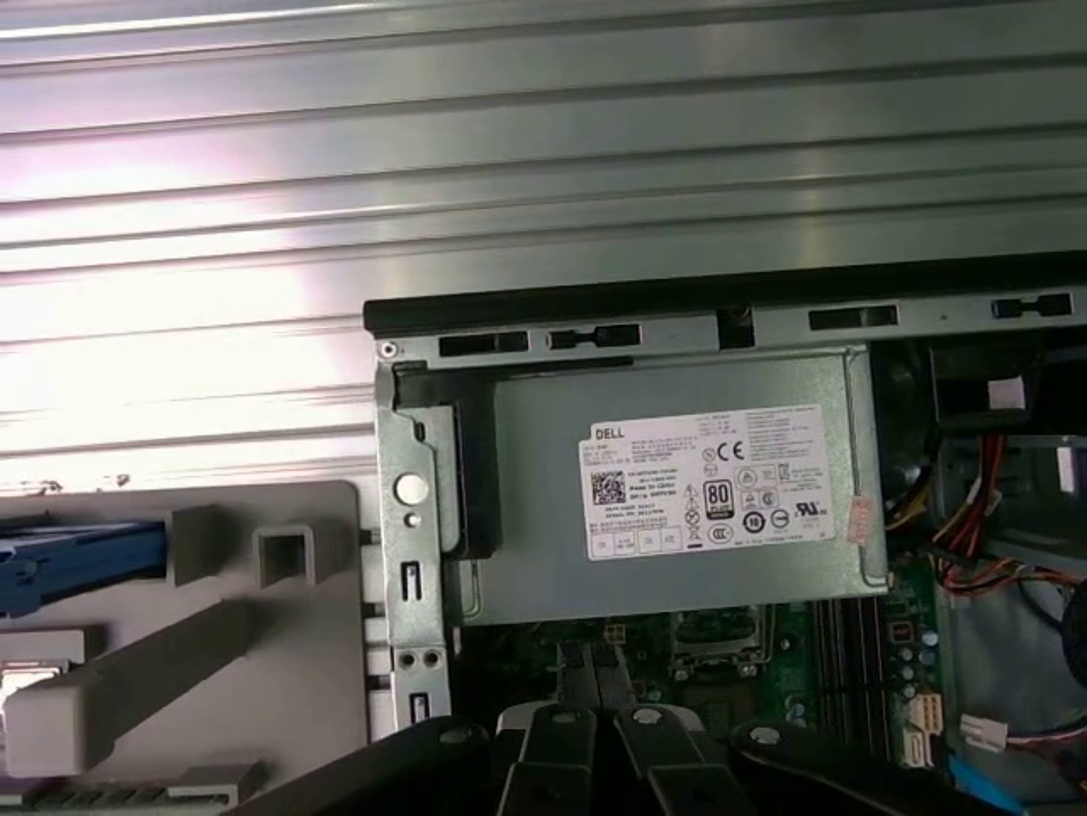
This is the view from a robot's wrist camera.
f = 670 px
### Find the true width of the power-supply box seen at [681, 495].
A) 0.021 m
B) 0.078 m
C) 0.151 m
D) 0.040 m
B)

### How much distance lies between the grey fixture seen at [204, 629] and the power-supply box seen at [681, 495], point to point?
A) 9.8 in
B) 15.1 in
A)

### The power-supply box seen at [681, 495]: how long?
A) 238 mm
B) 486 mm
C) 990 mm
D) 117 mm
D)

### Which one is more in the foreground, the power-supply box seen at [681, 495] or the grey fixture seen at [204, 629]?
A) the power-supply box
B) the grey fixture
A)

